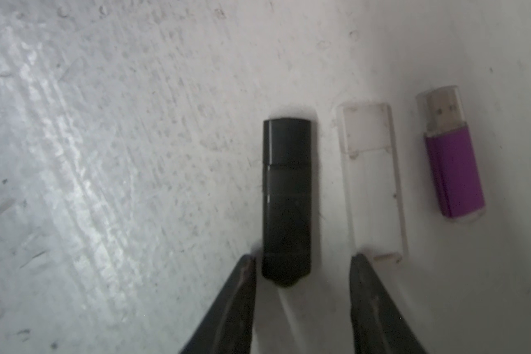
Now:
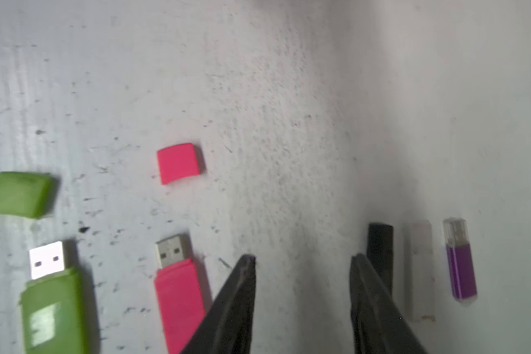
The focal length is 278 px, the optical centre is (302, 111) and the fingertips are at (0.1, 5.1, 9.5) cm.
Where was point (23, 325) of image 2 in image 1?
out of view
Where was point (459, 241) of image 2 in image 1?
[445, 125]
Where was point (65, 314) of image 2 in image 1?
out of view
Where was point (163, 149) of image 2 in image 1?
out of view
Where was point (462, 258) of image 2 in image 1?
[454, 152]
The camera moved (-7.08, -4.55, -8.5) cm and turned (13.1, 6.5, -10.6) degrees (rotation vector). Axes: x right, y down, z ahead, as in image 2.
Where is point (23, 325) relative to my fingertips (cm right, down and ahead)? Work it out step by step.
Same point in image 1: out of view, so can't triangulate
Depth: about 11.3 cm
Right of the camera: about -11.4 cm
Down from the camera: about 8.1 cm
From the fingertips = (right, down, depth) - fingertips = (-11.4, 8.1, 11.3) - (0.1, 5.1, 9.5) = (-11.5, 3.0, 1.8) cm
Between the fingers? no
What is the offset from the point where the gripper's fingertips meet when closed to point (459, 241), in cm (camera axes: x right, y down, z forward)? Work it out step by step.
Same point in image 1: (445, 125)
Lens distortion: small
With the camera's turn undone = (445, 125) rotated by (-13.1, -6.5, 10.6) degrees = (402, 212)
Disparity in x = 402 - 459 = -57 px
Pixels from centre = 402 - 302 = 100 px
Depth = (focal length * move right - pixels from centre * move ahead) / disparity = (278 * (-7.08) - 100 * (-8.5)) / (-57) = (-1968.24 - (-850)) / (-57) = -1118.24 / (-57) = 19.6 cm
Right of the camera: about 11.1 cm
Down from the camera: about 8.6 cm
From the fingertips = (right, down, depth) - fingertips = (11.1, 8.6, 19.6) - (0.1, 5.1, 9.5) = (11.0, 3.5, 10.1) cm
Between the fingers? no
